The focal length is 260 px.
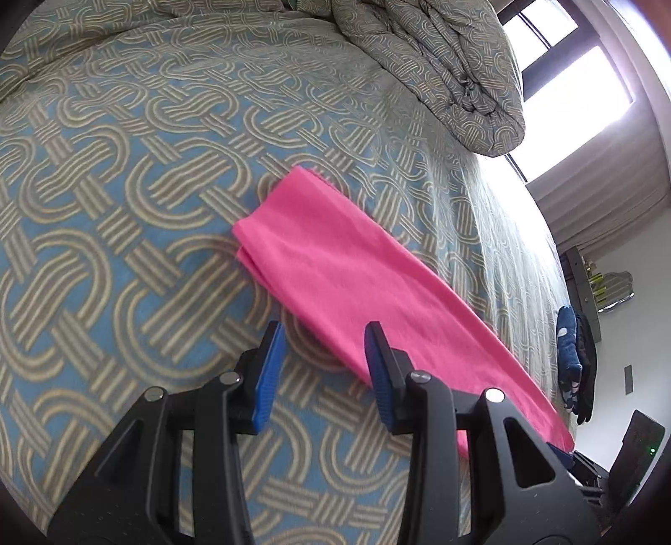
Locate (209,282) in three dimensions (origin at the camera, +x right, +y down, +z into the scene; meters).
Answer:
(-0.062, 0.009, 0.128)

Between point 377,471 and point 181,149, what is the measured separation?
257mm

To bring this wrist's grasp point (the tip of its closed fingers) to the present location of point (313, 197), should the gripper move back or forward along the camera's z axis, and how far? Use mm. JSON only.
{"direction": "forward", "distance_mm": 45}

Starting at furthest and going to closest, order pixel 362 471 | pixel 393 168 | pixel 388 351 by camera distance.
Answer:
pixel 393 168 → pixel 362 471 → pixel 388 351

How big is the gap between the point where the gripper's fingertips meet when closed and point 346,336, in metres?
0.03

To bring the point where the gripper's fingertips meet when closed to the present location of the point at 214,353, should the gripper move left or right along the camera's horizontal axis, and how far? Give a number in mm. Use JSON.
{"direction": "left", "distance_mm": 55}

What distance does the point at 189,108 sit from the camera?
0.554ft

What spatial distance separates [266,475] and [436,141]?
20.78 inches

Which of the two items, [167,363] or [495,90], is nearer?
[167,363]

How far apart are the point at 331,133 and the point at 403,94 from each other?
0.34 metres

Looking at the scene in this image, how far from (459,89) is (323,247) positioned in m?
0.61

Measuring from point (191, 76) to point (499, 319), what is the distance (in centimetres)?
46.9

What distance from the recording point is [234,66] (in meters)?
0.22

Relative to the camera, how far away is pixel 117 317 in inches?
3.64

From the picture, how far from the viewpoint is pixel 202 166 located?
154 mm

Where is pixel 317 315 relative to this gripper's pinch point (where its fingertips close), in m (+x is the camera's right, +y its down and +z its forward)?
(-0.004, -0.006, 0.017)

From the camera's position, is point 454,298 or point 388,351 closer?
point 388,351

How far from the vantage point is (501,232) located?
420 mm

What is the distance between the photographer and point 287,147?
0.21 meters

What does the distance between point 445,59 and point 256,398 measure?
0.72 metres

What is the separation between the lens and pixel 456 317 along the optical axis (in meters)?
0.21

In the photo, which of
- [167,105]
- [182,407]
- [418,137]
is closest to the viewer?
[182,407]

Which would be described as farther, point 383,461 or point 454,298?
point 454,298

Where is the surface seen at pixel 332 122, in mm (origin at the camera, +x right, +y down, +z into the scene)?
(8, -161, 258)

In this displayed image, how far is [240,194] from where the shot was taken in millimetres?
161

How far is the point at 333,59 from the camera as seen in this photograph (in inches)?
14.40

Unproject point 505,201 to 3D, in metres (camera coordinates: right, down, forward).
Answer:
(0.488, -0.174, 0.557)
